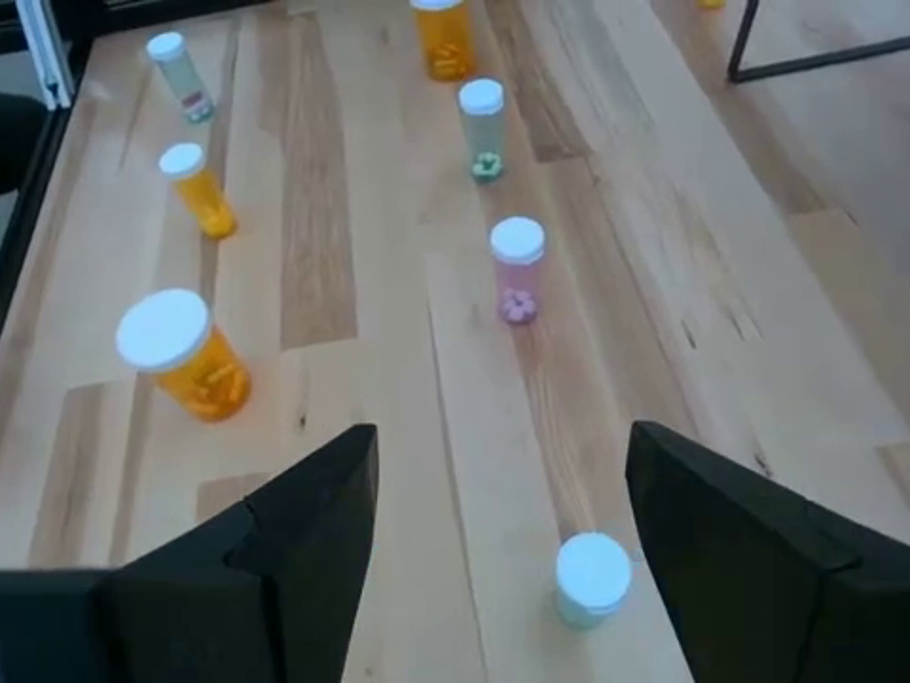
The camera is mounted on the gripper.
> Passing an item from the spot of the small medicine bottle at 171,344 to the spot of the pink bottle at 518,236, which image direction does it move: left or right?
right
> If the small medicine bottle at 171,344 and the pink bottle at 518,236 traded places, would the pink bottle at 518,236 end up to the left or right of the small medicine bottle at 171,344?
left
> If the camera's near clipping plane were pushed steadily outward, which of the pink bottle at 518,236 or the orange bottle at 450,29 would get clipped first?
the pink bottle
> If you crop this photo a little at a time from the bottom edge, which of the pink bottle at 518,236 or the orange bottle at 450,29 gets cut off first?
the pink bottle
